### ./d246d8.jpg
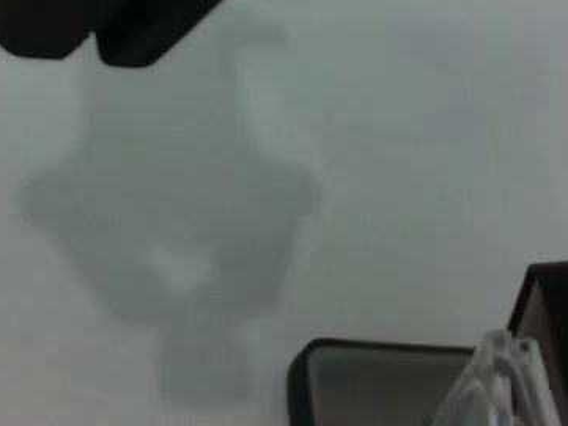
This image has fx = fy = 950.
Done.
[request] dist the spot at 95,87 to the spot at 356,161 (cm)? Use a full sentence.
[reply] distance from the spot at 95,87 to the spot at 356,161 is roughly 9.0cm
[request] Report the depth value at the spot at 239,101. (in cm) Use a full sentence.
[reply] In this image, the depth of the spot at 239,101 is roughly 31.8cm.
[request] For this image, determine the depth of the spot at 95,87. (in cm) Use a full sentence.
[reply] The spot at 95,87 has a depth from the camera of 29.9cm.
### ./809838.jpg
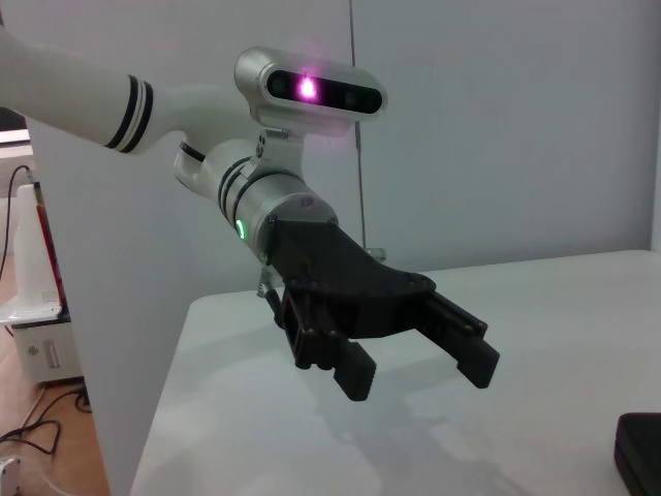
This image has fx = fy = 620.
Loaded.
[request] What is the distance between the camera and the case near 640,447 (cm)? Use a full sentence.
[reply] The distance between the lens and the case near 640,447 is 38.0cm.
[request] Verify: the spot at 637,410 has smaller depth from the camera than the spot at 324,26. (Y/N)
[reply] Y
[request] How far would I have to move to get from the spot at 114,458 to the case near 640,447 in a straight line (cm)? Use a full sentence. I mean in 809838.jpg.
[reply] The spot at 114,458 and the case near 640,447 are 68.5cm apart.
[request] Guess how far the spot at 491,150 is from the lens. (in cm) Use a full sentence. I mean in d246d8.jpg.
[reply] The spot at 491,150 appears at a camera distance of 35.0cm.
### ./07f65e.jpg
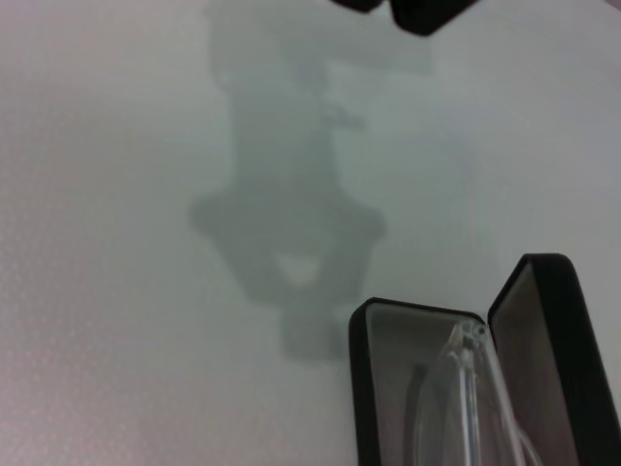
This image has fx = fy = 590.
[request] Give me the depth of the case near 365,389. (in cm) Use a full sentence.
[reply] In this image, the depth of the case near 365,389 is roughly 23.2cm.
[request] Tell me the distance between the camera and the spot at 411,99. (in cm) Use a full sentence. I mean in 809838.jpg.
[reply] The picture puts the spot at 411,99 at a depth of 73.0cm.
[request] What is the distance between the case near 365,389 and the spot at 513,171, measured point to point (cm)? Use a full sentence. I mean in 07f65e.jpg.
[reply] The spot at 513,171 lies at a distance from the case near 365,389 of about 18.8cm.
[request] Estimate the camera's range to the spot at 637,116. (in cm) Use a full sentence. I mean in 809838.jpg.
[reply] Along the camera's viewing axis, the spot at 637,116 is 76.9cm out.
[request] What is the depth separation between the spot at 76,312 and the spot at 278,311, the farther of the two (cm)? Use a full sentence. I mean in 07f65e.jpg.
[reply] How much farther the spot at 278,311 is than the spot at 76,312 from the camera: 3.5cm.
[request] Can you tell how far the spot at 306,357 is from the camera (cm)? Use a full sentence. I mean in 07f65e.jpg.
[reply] The distance between the camera and the spot at 306,357 comes out to 23.6cm.
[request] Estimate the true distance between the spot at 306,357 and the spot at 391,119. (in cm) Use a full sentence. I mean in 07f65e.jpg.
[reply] The distance of the spot at 306,357 from the spot at 391,119 is about 15.6cm.
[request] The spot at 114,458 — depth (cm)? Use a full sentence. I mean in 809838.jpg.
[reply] The camera is separated from the spot at 114,458 by 84.2cm.
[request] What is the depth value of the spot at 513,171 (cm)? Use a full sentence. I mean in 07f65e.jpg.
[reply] The distance between the lens and the spot at 513,171 is 35.7cm.
